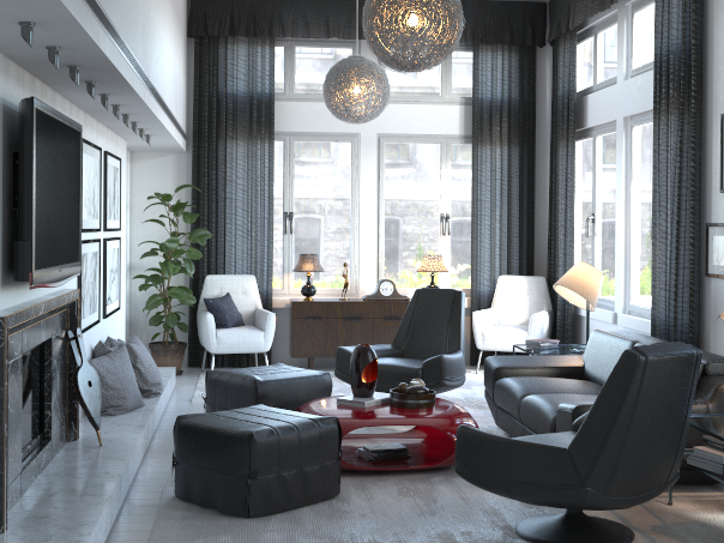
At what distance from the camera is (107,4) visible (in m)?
4.03

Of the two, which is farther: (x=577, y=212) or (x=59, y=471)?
(x=577, y=212)

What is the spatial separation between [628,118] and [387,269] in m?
2.69

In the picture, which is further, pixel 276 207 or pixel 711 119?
pixel 276 207

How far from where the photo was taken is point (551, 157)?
30.8 feet

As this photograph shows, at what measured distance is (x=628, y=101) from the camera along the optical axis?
25.6 ft

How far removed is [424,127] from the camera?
31.4ft

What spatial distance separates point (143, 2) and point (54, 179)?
1.36 meters

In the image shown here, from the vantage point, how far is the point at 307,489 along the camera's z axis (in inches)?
187

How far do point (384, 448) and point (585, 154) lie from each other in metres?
4.25

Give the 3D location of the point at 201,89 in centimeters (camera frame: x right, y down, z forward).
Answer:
(-140, -159, 925)

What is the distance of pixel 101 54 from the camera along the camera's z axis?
3995mm

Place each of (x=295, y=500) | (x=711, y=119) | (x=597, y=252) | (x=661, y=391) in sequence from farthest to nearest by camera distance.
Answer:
(x=597, y=252) → (x=711, y=119) → (x=295, y=500) → (x=661, y=391)

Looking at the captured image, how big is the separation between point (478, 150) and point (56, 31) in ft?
20.8

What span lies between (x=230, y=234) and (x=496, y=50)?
289 cm

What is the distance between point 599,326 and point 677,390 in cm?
457

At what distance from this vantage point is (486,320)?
9.12 m

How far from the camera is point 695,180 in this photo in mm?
6488

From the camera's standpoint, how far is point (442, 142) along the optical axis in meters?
9.59

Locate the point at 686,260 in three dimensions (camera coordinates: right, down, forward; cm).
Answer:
(203, -7, 661)

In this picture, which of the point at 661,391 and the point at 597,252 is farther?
the point at 597,252

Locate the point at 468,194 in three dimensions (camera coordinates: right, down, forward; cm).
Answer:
(97, -70, 966)

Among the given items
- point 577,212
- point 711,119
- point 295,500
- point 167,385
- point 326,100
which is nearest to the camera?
point 295,500
